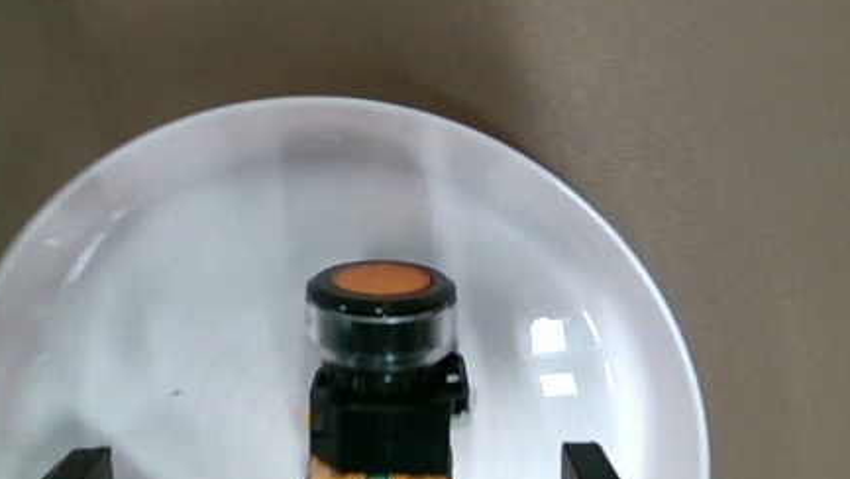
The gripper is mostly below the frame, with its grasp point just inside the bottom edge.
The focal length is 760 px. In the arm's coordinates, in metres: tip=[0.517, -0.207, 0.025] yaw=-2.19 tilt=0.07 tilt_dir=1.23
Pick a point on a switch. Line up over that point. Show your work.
Switch: pixel (379, 385)
Spot straight below the gripper: (339, 447)
Offset right in the picture ≈ 0.010 m
Offset up in the picture ≈ 0.014 m
Picture right, in the arm's axes = (cos(yaw), sin(yaw)) = (cos(-2.19), sin(-2.19)) = (-0.580, -0.814)
Picture up, in the arm's axes = (-sin(yaw), cos(yaw)) = (0.814, -0.580)
Move = offset right × picture right + offset up × picture up = 0.010 × (-0.580, -0.814) + 0.014 × (0.814, -0.580) = (0.006, -0.016) m
Goal = tip + move = (0.517, -0.207) + (0.006, -0.016) = (0.523, -0.223) m
Distance to move = √(0.006² + (-0.016)²) = 0.017 m
Lined up before moving (within 0.02 m)? 0.017 < 0.02, so yes
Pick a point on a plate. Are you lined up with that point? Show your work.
Plate: pixel (578, 277)
Spot straight below the gripper: (339, 447)
Offset right in the picture ≈ 0.056 m
Offset up in the picture ≈ 0.033 m
Picture right, in the arm's axes = (cos(yaw), sin(yaw)) = (cos(-2.19), sin(-2.19)) = (-0.580, -0.814)
Picture up, in the arm's axes = (-sin(yaw), cos(yaw)) = (0.814, -0.580)
Move = offset right × picture right + offset up × picture up = 0.056 × (-0.580, -0.814) + 0.033 × (0.814, -0.580) = (-0.006, -0.065) m
Goal = tip + move = (0.517, -0.207) + (-0.006, -0.065) = (0.511, -0.272) m
Distance to move = √((-0.006)² + (-0.065)²) = 0.065 m
Lined up (within 0.02 m)? 0.065 ≥ 0.02, so no
